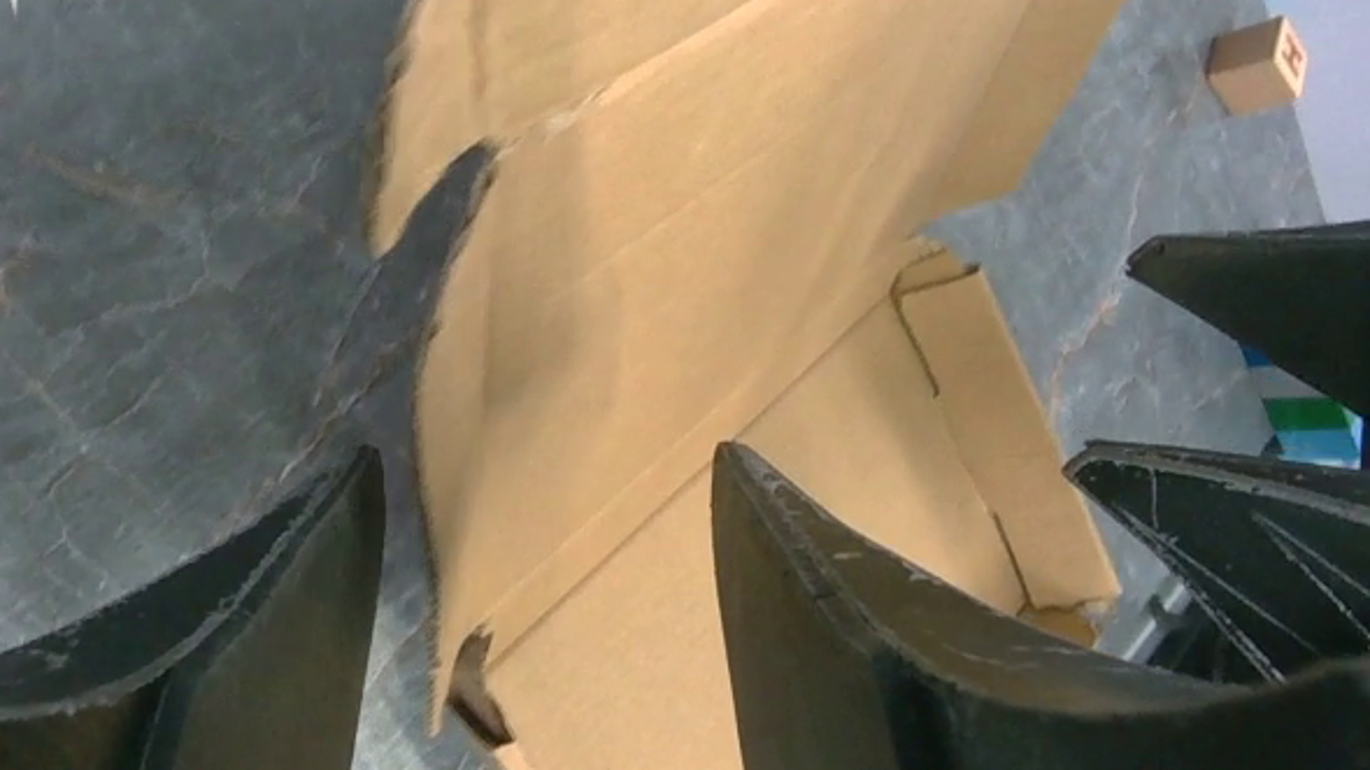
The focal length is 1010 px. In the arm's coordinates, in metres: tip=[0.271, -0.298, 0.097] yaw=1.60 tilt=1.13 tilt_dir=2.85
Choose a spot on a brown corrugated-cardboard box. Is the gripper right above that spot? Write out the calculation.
Brown corrugated-cardboard box: at (764, 15)
Where the gripper would land: (484, 471)
Offset right in the image ≈ 0.018 m
Offset up in the image ≈ 0.063 m
Image right, in the arm's axes = (cos(yaw), sin(yaw)) = (cos(1.60), sin(1.60)) = (-0.029, 1.000)
Image up, in the arm's axes = (-sin(yaw), cos(yaw)) = (-1.000, -0.029)
Move = offset right * image right + offset up * image up = 0.018 * (-0.029, 1.000) + 0.063 * (-1.000, -0.029) = (-0.064, 0.016) m
Target = tip + move = (0.271, -0.298) + (-0.064, 0.016) = (0.207, -0.282) m
Distance to move = sqrt((-0.064)^2 + 0.016^2) = 0.066 m
Lined up (within 0.02 m)? 0.066 >= 0.02, so no
